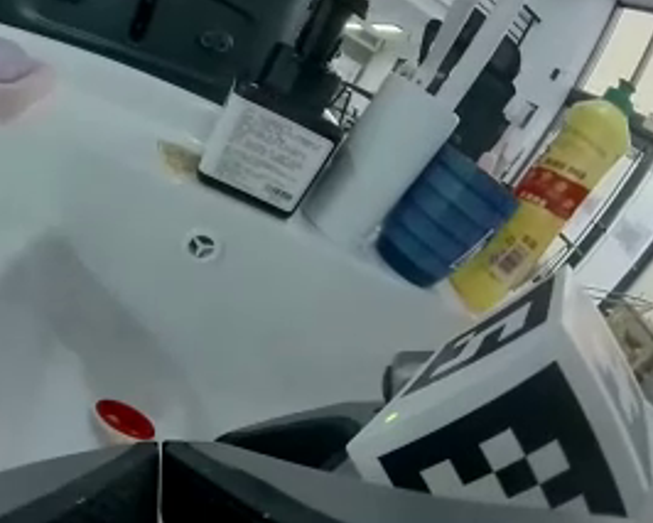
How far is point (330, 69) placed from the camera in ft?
0.702

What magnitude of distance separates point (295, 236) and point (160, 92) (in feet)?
0.498

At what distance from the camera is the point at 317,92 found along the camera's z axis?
0.699ft

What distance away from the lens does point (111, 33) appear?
15.91 inches

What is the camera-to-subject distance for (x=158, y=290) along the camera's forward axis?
0.225m

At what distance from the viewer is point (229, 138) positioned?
0.657 feet

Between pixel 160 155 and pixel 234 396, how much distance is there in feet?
0.626

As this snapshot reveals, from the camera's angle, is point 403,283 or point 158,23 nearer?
point 403,283

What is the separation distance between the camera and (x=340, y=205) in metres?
0.261

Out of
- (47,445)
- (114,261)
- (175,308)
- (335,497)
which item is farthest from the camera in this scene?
(175,308)

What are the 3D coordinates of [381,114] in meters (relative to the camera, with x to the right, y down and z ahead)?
(0.038, -0.091, 0.240)

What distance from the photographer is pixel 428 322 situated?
1.012 feet

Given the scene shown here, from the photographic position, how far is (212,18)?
0.476 metres

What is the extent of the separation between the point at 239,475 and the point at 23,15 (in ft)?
1.900

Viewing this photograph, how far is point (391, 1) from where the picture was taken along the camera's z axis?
5.058 metres

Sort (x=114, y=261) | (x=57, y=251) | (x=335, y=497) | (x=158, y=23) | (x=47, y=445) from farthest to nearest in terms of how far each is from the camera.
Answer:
(x=158, y=23) → (x=114, y=261) → (x=57, y=251) → (x=47, y=445) → (x=335, y=497)

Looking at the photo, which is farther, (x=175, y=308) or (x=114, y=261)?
(x=175, y=308)

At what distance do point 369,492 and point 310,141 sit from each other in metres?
0.177

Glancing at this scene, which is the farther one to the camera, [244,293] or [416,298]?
[416,298]

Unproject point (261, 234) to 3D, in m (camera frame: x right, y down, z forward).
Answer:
(-0.040, -0.017, 0.235)

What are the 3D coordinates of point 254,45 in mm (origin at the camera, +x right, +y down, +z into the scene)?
(-91, -342, 540)

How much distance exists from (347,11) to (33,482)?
9.81 inches

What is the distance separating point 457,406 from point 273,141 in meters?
0.162
